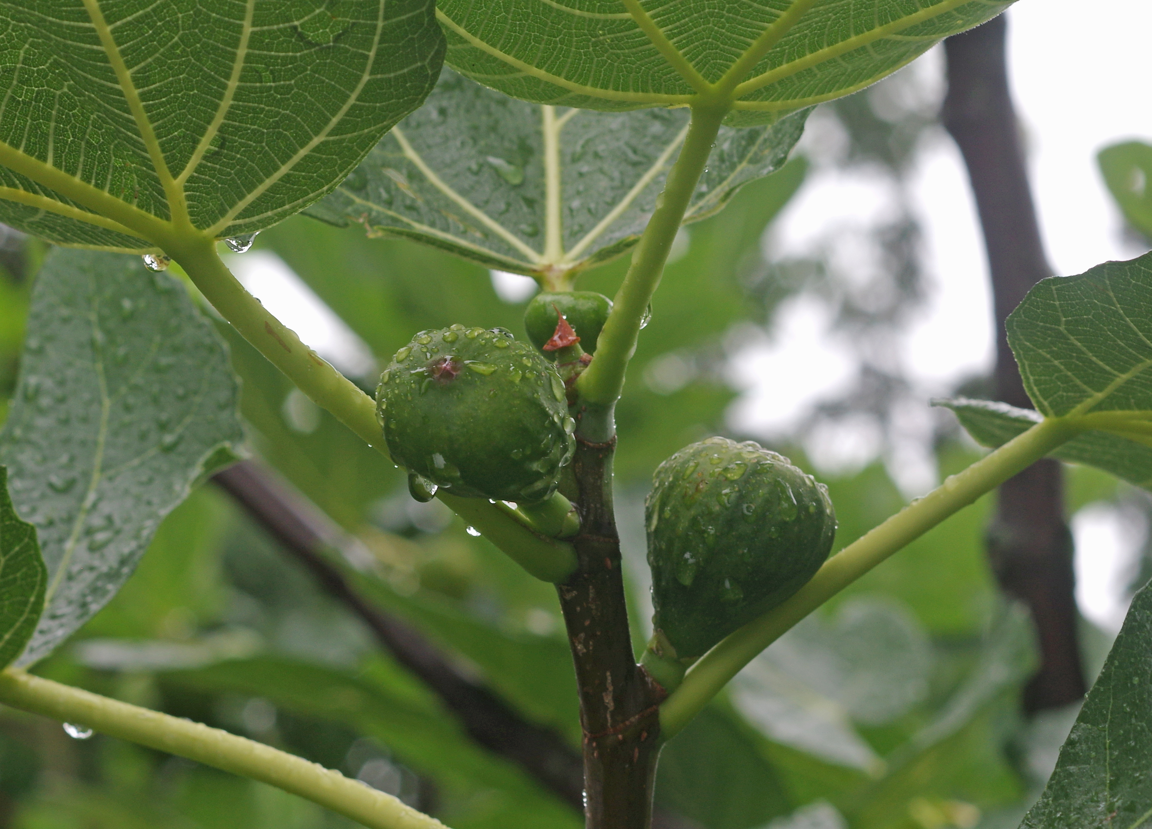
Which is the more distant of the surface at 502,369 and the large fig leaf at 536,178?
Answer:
large fig leaf at 536,178
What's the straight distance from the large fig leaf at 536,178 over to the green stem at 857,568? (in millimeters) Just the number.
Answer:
130
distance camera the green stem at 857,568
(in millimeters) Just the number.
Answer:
324
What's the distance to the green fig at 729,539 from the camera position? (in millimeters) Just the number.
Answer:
318
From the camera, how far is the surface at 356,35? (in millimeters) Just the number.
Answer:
285
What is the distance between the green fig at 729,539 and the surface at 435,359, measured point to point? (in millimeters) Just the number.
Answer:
70
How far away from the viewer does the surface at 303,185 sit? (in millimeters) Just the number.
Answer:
304
